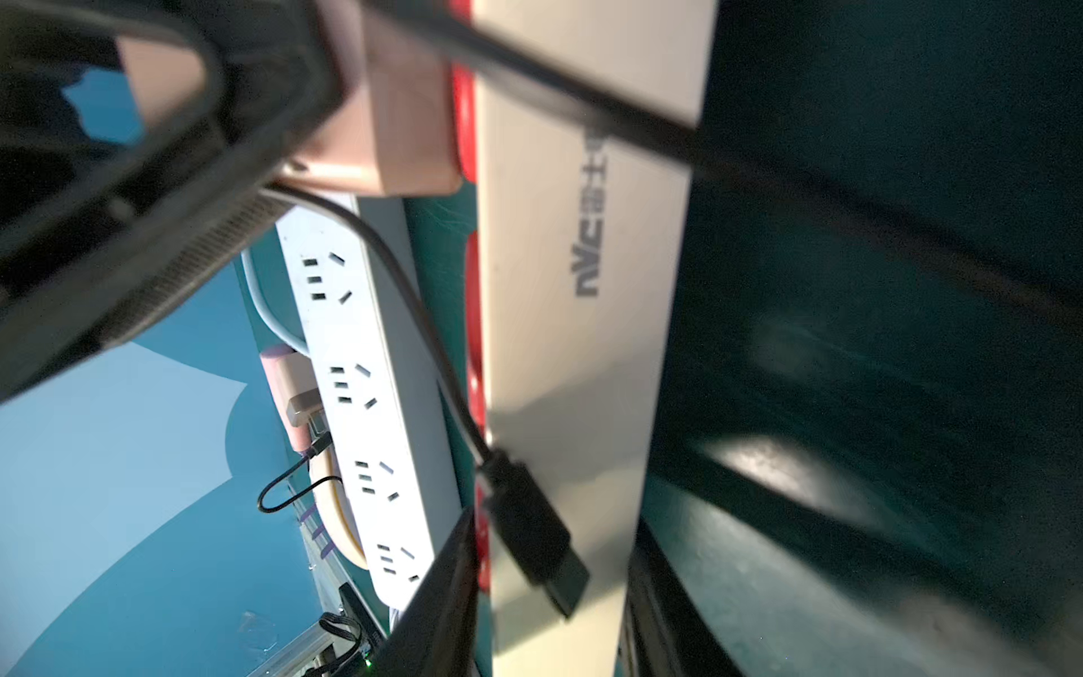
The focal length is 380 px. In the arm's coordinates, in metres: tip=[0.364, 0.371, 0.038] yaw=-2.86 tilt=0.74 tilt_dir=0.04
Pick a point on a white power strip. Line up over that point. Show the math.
White power strip: at (370, 358)
Where the gripper would land: (561, 538)
Error right in the picture ≈ -0.093 m
Error up in the picture ≈ 0.020 m
Picture right, in the arm's axes = (cos(yaw), sin(yaw)) = (cos(-2.86), sin(-2.86)) = (-0.961, -0.278)
Picture up, in the arm's axes = (-sin(yaw), cos(yaw)) = (0.278, -0.961)
Move = error right × picture right + error up × picture up = -0.093 × (-0.961, -0.278) + 0.020 × (0.278, -0.961) = (0.095, 0.007) m
Goal = tip + move = (0.364, 0.371) + (0.095, 0.007) = (0.459, 0.378) m
Length of the move = √(0.095² + 0.007²) = 0.095 m
Already lined up (within 0.02 m)? 0.095 ≥ 0.02, so no
